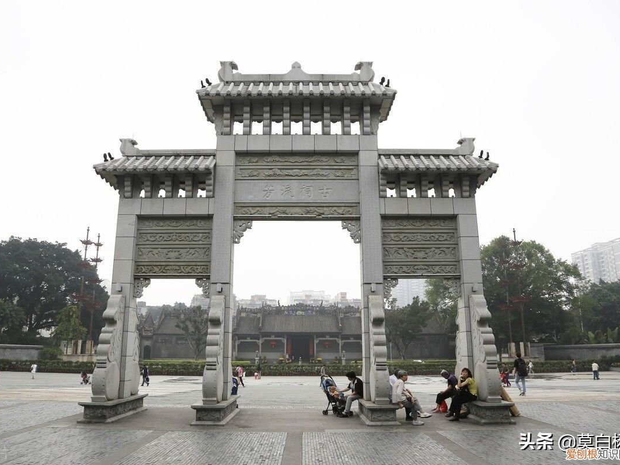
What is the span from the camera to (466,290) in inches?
460

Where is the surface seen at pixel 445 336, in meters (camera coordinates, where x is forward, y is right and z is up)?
(54.55, 16.72, -12.81)

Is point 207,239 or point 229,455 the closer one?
point 229,455

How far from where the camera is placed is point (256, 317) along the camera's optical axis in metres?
55.7

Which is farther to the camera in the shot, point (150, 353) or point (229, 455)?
point (150, 353)

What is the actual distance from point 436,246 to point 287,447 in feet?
22.3

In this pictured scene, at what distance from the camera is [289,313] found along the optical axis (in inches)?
2252

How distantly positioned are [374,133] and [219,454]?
30.9 feet

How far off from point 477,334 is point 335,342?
4384 centimetres

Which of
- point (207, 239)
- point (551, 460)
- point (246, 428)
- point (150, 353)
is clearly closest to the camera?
point (551, 460)

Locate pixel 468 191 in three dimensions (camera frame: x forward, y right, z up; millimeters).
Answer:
(12377, 4422, 1152)

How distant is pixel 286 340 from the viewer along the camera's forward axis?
53.0 m

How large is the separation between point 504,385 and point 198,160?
22253 millimetres

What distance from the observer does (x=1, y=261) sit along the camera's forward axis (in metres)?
53.1

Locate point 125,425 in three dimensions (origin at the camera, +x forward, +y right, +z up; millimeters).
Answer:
(9801, -4199, -4387)

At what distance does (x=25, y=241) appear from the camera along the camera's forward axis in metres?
57.2

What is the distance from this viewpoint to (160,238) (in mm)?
11997

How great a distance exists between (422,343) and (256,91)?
48.2 m

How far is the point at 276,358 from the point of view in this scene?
52864mm

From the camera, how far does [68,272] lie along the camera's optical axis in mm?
58070

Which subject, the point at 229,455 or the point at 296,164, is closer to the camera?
the point at 229,455

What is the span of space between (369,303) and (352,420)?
9.43 feet

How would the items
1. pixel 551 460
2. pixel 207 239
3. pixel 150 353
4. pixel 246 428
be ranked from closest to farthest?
pixel 551 460, pixel 246 428, pixel 207 239, pixel 150 353
